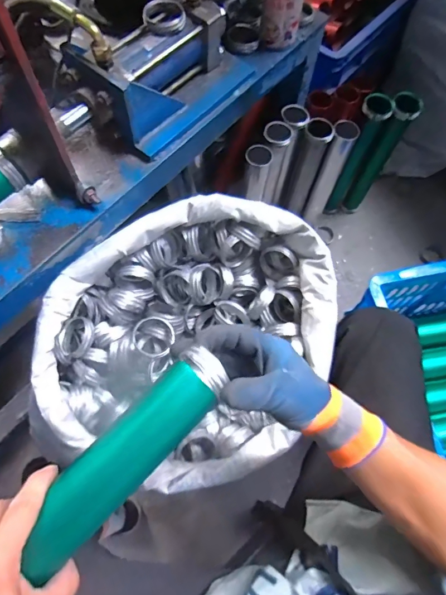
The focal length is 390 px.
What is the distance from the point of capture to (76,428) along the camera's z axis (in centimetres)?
50.9

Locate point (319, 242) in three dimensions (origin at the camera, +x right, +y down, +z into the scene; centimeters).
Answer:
(13.3, -7.6, 54.7)

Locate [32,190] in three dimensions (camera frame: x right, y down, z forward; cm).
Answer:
(-26.5, -14.9, 53.8)

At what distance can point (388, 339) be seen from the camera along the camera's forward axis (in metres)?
0.513

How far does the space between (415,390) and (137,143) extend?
0.505 metres

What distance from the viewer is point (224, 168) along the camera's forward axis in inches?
42.10

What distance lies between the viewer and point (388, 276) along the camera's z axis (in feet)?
2.127

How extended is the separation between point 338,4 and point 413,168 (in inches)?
19.64

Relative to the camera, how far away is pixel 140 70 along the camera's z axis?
52.5cm

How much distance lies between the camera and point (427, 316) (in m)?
0.866

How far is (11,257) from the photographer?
501mm

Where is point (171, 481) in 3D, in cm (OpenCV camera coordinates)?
(-6.5, 23.3, 50.4)

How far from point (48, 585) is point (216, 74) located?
671 millimetres

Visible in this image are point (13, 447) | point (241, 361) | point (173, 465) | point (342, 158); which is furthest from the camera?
point (342, 158)

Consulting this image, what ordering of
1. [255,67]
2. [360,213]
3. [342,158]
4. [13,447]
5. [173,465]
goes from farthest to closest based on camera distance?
[360,213], [342,158], [13,447], [255,67], [173,465]

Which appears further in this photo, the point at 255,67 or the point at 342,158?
the point at 342,158

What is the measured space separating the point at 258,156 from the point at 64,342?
507 millimetres

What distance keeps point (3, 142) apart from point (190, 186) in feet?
1.710

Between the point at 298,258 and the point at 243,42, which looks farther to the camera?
the point at 243,42

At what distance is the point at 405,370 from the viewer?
0.512 meters

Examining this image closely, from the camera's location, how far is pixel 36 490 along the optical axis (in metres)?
0.293

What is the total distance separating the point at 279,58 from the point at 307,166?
0.278 metres

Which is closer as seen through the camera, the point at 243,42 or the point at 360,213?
the point at 243,42
